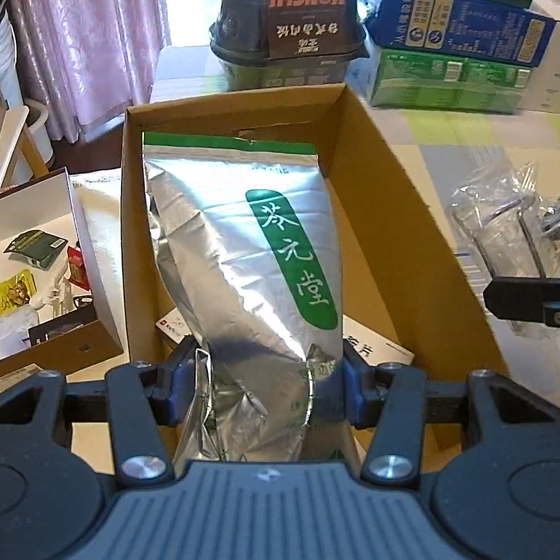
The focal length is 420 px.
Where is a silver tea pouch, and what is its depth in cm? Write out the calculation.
Location: (243, 229)
Endpoints: (176, 304), (341, 290)
Size in the image = sqrt((341 - 176)**2 + (304 - 290)**2) = 166 px
Actual size ~ 5.4 cm
Depth = focal length * actual size / size in the image = 420 * 5.4 / 166 = 13.7 cm
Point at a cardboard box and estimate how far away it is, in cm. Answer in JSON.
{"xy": [406, 288], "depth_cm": 33.5}
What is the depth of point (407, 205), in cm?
31.2
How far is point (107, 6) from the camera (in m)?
1.273
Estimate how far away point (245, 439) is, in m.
0.118
